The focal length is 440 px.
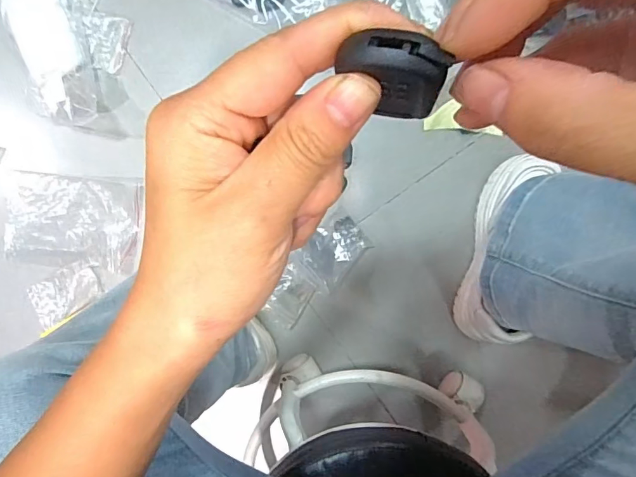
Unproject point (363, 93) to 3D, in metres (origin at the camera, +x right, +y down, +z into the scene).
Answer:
(0.011, -0.039, 0.126)

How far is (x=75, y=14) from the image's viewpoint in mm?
619

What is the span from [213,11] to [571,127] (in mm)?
640

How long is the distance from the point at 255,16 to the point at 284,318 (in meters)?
0.425

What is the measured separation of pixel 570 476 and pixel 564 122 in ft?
0.991

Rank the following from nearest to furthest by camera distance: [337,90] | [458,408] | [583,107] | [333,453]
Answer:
[583,107], [337,90], [333,453], [458,408]

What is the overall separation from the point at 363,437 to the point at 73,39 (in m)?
0.667

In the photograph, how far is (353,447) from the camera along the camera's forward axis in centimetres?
44.6

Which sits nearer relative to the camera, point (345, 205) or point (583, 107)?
point (583, 107)

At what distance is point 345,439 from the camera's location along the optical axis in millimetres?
456

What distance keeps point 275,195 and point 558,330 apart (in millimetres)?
401

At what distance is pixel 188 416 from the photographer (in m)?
0.351

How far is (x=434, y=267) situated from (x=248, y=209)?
570mm

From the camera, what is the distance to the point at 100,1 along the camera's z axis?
625 millimetres

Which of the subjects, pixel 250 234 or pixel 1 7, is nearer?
pixel 250 234

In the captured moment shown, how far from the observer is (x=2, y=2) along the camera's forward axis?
60.5 cm

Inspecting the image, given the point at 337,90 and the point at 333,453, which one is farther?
the point at 333,453

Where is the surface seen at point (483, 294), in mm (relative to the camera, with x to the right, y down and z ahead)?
(190, 69, 554)

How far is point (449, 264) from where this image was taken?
660 millimetres

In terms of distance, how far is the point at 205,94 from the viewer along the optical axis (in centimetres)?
12.2

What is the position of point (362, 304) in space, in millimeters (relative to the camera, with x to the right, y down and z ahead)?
(60, 101, 663)

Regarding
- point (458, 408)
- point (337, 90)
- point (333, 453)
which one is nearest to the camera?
point (337, 90)

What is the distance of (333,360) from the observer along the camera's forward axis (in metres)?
0.660
